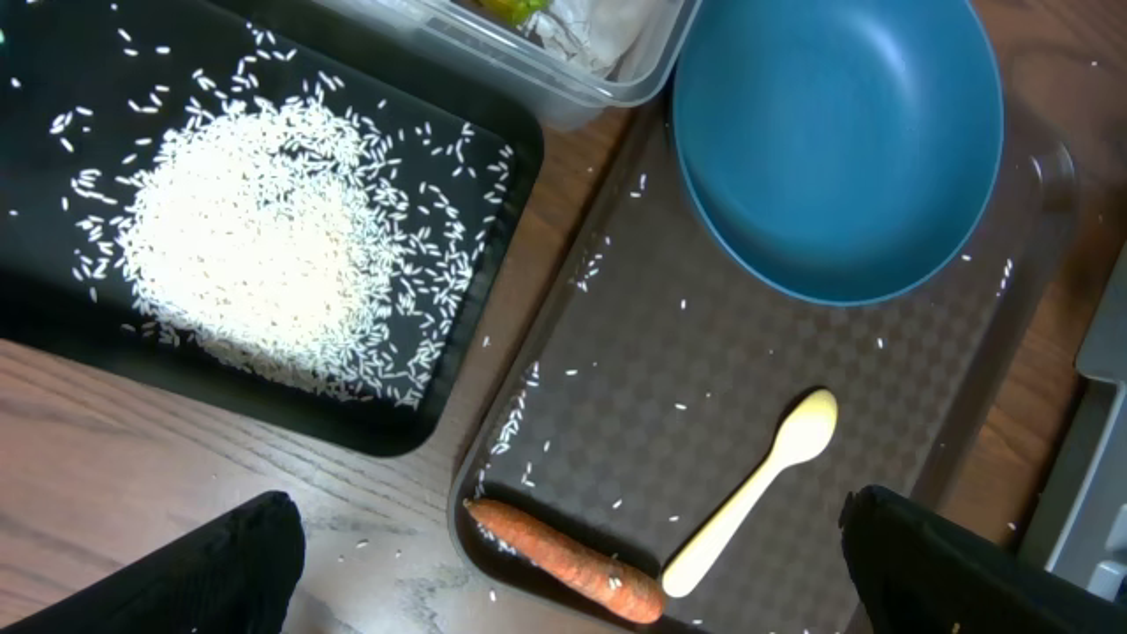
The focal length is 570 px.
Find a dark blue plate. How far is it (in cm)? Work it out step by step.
Position in the image: (839, 90)
Endpoints: (678, 152), (999, 152)
Size in the image = 999 - 678 = 321 px
Physical size ~ 18.3 cm
Distance = focal length * physical size / size in the image = 570 * 18.3 / 321 = 32.5 cm
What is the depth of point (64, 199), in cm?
27.5
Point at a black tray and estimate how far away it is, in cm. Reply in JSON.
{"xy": [67, 62], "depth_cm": 27.2}
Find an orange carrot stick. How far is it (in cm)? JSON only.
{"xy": [596, 575], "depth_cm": 32.4}
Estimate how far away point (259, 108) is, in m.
0.29
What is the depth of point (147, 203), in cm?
28.2
